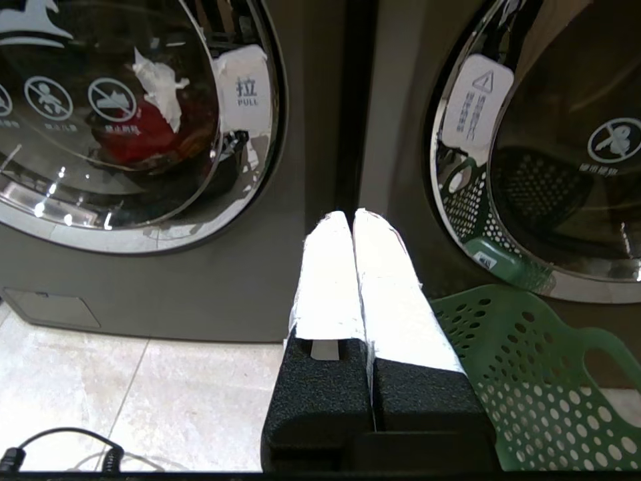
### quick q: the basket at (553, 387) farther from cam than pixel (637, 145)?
Yes.

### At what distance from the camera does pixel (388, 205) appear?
I'd estimate 558 mm.

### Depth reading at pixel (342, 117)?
About 525 mm from the camera.

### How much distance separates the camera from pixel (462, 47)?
Close to 393 mm.

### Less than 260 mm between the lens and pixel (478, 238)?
No.

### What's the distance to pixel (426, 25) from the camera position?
Looks like 386 mm.

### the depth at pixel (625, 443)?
Around 537 mm.

